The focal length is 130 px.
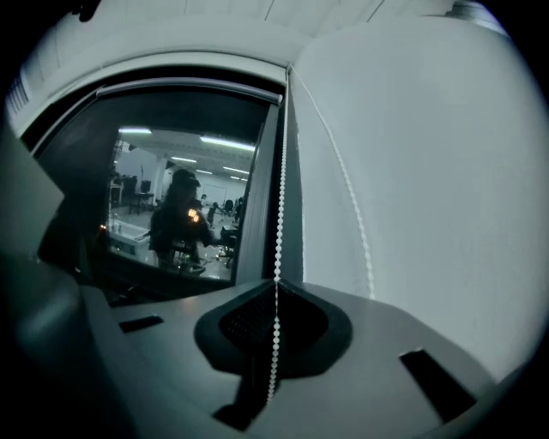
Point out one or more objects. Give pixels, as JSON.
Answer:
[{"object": "glass", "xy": [180, 224]}, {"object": "bead chain", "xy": [277, 258]}]

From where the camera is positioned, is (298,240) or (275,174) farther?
(275,174)

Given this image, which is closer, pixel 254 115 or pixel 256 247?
pixel 256 247

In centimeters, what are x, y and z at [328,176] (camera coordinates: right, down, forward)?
(6.3, -4.8, 14.2)

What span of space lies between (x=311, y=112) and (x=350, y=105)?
126mm

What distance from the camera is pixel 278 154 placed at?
0.782 ft

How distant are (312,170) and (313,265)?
0.410 feet

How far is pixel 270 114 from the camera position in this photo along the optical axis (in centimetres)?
30.2

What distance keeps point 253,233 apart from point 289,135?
0.705 feet

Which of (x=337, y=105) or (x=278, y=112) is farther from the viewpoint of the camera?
(x=278, y=112)

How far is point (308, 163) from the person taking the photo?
188 millimetres

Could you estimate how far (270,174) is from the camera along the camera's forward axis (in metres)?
0.214

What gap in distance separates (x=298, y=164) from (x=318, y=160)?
2.24 inches

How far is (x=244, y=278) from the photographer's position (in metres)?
0.146

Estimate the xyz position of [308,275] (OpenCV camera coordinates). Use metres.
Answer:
(0.037, 0.065, 0.134)

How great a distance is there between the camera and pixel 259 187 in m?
0.196

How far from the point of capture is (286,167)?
0.200m

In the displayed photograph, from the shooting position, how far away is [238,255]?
0.494 ft
